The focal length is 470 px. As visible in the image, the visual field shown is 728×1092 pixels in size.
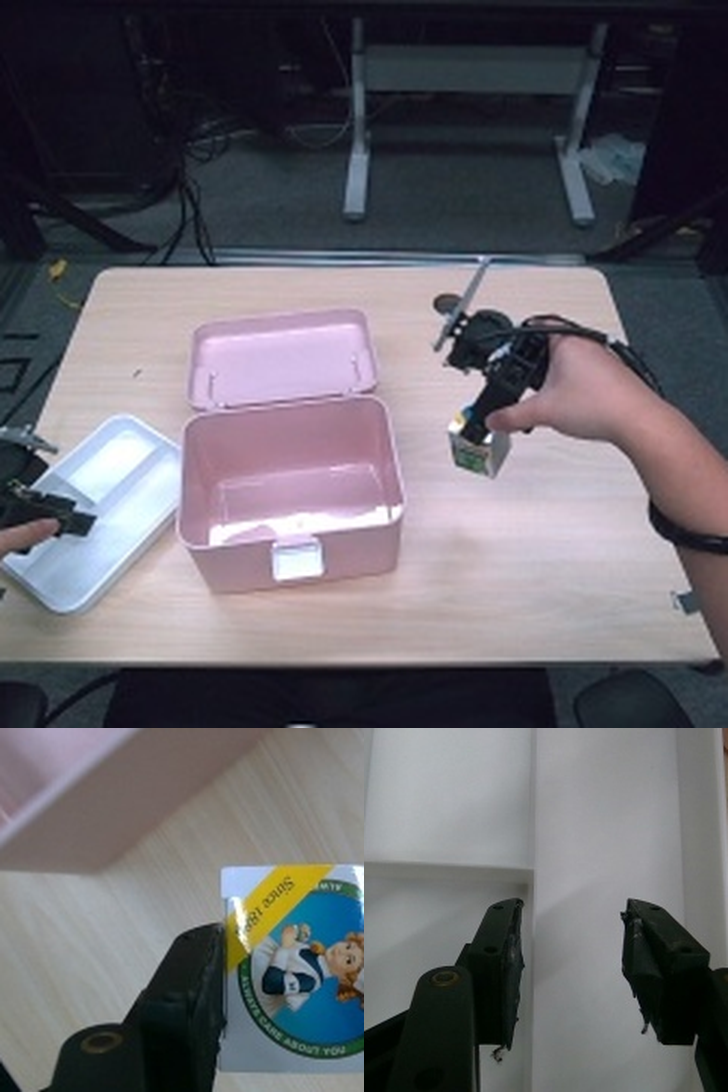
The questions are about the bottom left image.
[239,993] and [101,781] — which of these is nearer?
[239,993]

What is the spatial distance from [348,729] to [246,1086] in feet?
0.690

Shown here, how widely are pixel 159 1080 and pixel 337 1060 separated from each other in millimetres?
40

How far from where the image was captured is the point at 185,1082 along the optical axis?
7.6cm

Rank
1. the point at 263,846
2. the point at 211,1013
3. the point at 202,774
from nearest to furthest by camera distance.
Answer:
the point at 211,1013
the point at 202,774
the point at 263,846

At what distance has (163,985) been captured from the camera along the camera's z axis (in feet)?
0.260

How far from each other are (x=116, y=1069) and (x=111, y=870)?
0.216 m

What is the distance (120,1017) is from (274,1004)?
189mm

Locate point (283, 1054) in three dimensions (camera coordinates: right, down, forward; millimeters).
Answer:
(21, 31, 97)

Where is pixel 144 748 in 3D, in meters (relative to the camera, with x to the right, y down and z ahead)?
(-0.012, -0.054, 0.167)

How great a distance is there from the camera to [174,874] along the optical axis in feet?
0.883

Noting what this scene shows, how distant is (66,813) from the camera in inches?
6.84

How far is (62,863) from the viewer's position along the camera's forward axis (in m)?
0.216

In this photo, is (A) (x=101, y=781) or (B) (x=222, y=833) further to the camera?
(B) (x=222, y=833)

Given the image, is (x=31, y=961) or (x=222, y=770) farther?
(x=31, y=961)

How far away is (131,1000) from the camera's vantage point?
10.84 inches

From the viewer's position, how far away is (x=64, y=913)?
280mm

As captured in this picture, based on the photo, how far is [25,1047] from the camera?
0.939ft

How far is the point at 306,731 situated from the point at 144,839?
10.7 cm

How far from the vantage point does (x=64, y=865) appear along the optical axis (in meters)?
0.223

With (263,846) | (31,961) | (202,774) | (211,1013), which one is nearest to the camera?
(211,1013)

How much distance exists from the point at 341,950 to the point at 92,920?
199mm

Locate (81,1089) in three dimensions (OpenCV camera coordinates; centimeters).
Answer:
(-1.2, 2.2, 6.2)
